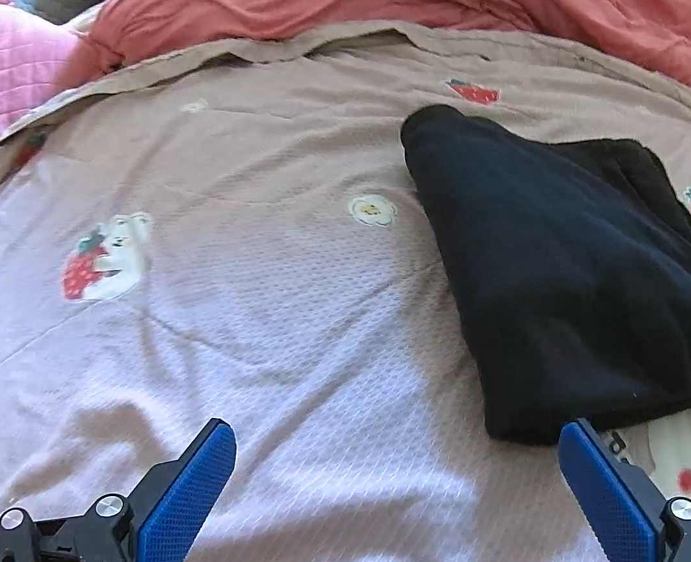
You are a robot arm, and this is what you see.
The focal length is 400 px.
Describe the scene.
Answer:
A folded black cloth item lies on the right side of a pale, wrinkled bed cover printed with strawberries, a white animal and a flower. Coral-coloured fabric runs along the top edge, with a pink quilted item in the upper left corner. Two blue-padded gripper fingers reach in from the bottom of the view.
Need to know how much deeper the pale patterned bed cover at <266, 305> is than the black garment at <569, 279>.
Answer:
6.9 centimeters
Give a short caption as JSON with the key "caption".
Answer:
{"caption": "A folded black cloth on a pale strawberry-print bed cover"}
